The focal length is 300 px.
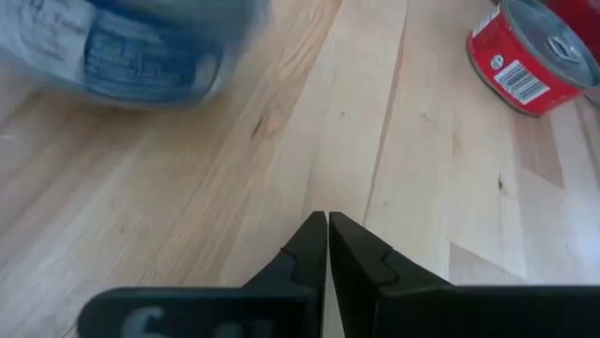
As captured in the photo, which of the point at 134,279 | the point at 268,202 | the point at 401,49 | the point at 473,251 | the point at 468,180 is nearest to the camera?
the point at 134,279

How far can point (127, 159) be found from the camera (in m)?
0.099

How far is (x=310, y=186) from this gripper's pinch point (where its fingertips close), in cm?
1.9

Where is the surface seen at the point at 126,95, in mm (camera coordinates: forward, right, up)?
(81, -47, 21)

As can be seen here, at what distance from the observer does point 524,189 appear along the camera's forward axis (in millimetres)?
177

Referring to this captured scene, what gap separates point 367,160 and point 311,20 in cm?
8.8

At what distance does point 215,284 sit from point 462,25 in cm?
26.1

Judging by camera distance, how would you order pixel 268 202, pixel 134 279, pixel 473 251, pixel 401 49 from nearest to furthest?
pixel 134 279, pixel 268 202, pixel 473 251, pixel 401 49

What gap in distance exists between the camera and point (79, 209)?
88mm

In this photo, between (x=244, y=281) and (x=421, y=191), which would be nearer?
(x=244, y=281)

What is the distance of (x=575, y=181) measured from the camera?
0.202 m

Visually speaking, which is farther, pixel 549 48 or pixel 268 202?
pixel 549 48

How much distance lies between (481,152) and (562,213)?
6.3 cm

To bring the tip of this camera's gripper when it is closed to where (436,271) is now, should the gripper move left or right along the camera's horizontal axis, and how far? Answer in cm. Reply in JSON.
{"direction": "right", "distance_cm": 4.6}

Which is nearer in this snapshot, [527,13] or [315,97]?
[315,97]

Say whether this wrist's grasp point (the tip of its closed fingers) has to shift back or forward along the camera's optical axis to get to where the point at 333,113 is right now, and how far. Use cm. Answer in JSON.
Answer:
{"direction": "forward", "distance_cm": 3.4}

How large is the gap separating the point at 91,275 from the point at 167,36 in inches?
2.64

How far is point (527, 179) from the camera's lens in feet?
0.597

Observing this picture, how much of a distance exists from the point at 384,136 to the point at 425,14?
0.439 feet

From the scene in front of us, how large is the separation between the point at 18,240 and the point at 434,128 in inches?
7.05

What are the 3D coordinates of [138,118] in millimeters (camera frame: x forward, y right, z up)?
(106, -58, 19)

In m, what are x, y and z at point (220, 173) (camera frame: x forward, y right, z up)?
(0.109, -0.029, 0.000)

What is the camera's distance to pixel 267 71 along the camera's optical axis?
139 mm

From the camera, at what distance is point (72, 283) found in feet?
0.262

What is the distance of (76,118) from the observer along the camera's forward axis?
0.098 m

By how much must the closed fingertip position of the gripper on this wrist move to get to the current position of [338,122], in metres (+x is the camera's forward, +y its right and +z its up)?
(0.033, 0.007, 0.042)

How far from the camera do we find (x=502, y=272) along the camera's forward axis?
14.1 cm
